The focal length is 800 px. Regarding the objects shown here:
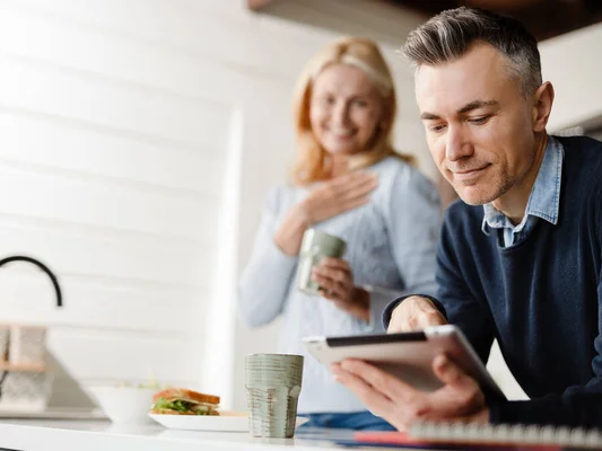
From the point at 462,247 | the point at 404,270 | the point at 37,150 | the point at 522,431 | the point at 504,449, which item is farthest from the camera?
the point at 37,150

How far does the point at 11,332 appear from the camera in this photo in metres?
2.19

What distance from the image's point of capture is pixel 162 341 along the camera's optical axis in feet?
8.82

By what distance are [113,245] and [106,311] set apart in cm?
22

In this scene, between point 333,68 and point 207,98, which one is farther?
point 207,98

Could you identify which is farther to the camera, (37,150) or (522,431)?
(37,150)

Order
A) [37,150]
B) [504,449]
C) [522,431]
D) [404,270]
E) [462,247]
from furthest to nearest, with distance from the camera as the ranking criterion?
[37,150], [404,270], [462,247], [504,449], [522,431]

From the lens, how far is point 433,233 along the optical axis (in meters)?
1.92

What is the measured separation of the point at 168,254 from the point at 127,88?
1.89ft

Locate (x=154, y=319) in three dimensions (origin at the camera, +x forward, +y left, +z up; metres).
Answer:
(2.69, 0.49, -0.32)

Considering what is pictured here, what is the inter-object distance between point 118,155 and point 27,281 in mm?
514

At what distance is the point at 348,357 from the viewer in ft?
2.74

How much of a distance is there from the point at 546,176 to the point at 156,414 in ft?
2.11

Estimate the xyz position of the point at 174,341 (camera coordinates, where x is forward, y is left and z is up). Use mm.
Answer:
(2719, 429, -392)

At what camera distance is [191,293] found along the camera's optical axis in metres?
2.77

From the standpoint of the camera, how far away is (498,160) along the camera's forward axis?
1.07 meters

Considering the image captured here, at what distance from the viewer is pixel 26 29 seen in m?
2.51

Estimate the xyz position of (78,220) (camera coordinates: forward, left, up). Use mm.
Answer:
(2562, 711, 16)

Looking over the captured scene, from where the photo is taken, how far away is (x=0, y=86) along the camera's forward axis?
2.46m

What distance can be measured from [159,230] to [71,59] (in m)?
0.63

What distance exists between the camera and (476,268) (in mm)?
1266

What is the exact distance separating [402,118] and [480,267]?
207 centimetres

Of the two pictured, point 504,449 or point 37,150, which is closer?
point 504,449
